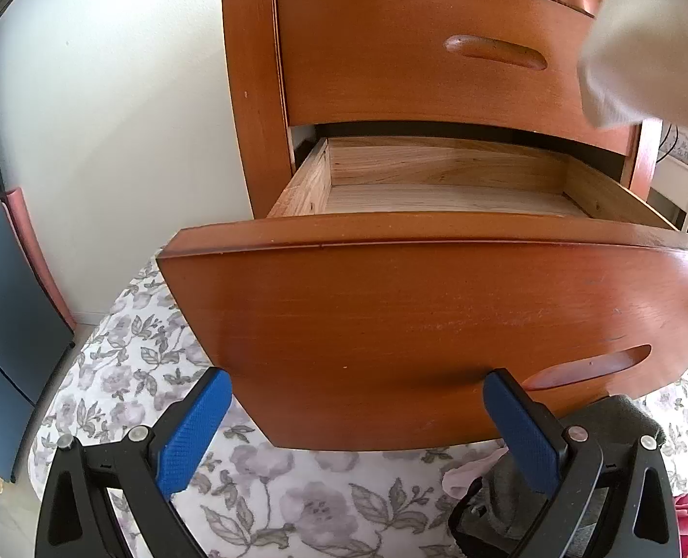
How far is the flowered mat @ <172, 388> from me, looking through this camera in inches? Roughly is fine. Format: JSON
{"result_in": 14}
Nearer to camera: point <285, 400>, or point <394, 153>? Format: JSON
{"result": "point <285, 400>"}
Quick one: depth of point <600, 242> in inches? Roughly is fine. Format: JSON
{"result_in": 3}
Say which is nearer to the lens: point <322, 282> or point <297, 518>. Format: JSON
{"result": "point <322, 282>"}
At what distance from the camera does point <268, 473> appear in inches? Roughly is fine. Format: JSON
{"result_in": 10}
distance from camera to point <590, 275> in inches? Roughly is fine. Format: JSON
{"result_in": 3}
